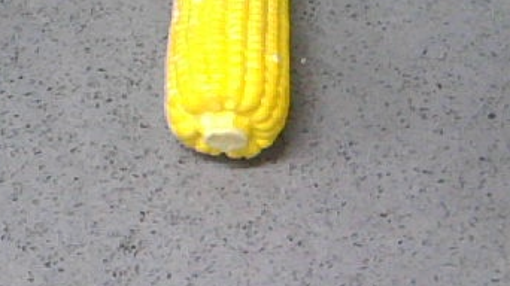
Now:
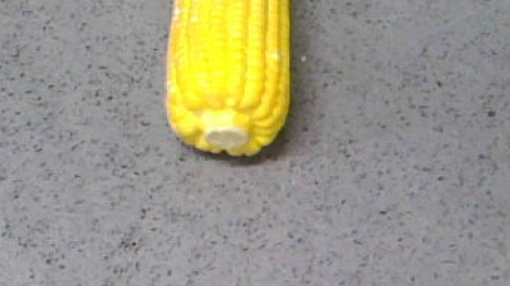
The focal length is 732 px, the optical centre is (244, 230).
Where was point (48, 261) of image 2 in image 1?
[47, 264]
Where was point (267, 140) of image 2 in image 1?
[267, 143]
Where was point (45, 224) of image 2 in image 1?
[44, 226]
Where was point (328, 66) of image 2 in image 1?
[328, 68]
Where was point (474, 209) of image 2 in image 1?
[475, 211]
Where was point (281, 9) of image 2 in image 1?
[280, 11]
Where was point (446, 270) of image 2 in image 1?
[447, 273]
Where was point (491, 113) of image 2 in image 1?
[491, 115]
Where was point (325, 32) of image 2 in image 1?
[325, 33]
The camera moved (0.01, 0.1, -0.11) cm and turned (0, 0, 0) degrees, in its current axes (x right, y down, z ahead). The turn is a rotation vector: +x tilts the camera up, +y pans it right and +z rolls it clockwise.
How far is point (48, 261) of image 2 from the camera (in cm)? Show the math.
In image 1: (47, 264)
Lens distortion: small
Without the rotation = (47, 264) rotated by (0, 0, 0) degrees = (47, 264)
Shift in y = 264 − 261 = 3 px, too small to triangulate
Depth ≈ 28.9 cm
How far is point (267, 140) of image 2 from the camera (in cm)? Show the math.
In image 1: (267, 143)
Lens distortion: small
Without the rotation = (267, 143) rotated by (0, 0, 0) degrees = (267, 143)
Shift in y = 143 − 140 = 3 px, too small to triangulate
Depth ≈ 29.7 cm
